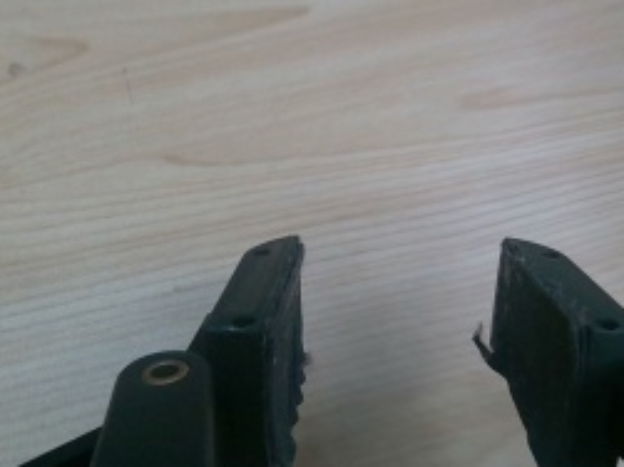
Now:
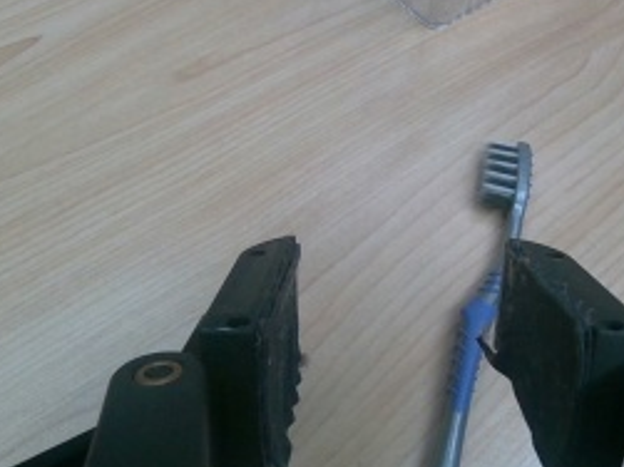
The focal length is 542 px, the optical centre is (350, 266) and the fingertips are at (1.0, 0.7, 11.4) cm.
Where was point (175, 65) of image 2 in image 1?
[464, 88]
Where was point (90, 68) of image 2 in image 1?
[360, 61]
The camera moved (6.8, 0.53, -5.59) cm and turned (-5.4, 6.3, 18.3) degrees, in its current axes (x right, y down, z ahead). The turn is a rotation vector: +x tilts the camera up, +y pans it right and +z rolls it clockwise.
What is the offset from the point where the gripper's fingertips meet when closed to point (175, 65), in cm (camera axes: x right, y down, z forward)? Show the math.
In image 1: (464, 88)
Lens distortion: small
With the camera's turn undone = (464, 88) rotated by (5.4, -6.3, -18.3) degrees = (336, 14)
Parallax in x = 336 − 175 = 161 px
Pixels from centre = 336 − 350 = -14 px
Depth = (focal length × move right − pixels from centre × move ahead) / parallax = (542 × 6.8 − (-14) × (-5.59)) / 161 = (3685.6 − 78.26) / 161 = 3607.34 / 161 = 22.4 cm
Right of the camera = (x − centre x) × depth / focal length = (175 − 350) × 22.4 / 542 = -7.2 cm
Down from the camera = (y − centre y) × depth / focal length = (65 − 266) × 22.4 / 542 = -8.3 cm
Offset = (right, down, depth) − fingertips = (-7.2, -8.3, 22.4) − (1.0, 0.7, 11.4) = (-8.2, -9.0, 11.0) cm
Would the fingertips close on that exact spot? no
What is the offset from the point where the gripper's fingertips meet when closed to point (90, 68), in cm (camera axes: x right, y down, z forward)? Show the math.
In image 1: (360, 61)
Lens distortion: small
With the camera's turn undone = (360, 61) rotated by (5.4, -6.3, -18.3) degrees = (224, 16)
Parallax in x = 224 − 90 = 134 px
Pixels from centre = 224 − 350 = -126 px
Depth = (focal length × move right − pixels from centre × move ahead) / parallax = (542 × 6.8 − (-126) × (-5.59)) / 134 = (3685.6 − 704.34) / 134 = 2981.26 / 134 = 22.2 cm
Right of the camera = (x − centre x) × depth / focal length = (90 − 350) × 22.2 / 542 = -10.6 cm
Down from the camera = (y − centre y) × depth / focal length = (68 − 266) × 22.2 / 542 = -8.1 cm
Offset = (right, down, depth) − fingertips = (-10.6, -8.1, 22.2) − (1.0, 0.7, 11.4) = (-11.6, -8.8, 10.8) cm
Would the fingertips close on that exact spot? no
